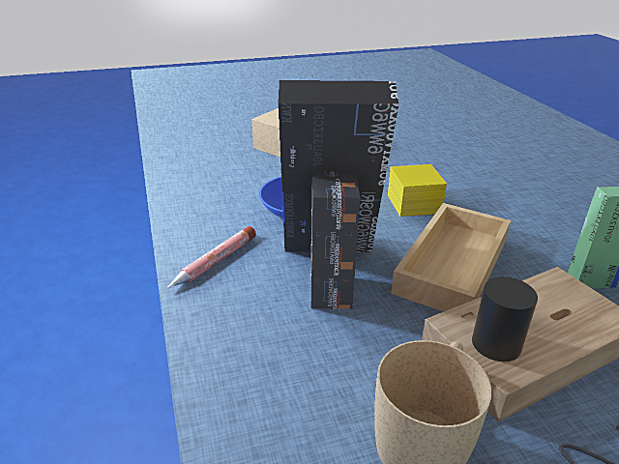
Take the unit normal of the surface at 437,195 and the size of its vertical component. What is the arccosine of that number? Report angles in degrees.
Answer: 90
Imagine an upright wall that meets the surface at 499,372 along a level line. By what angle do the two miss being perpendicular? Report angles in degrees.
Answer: 0
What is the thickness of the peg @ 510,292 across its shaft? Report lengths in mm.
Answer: 44
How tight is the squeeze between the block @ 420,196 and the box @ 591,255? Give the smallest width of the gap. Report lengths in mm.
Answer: 187
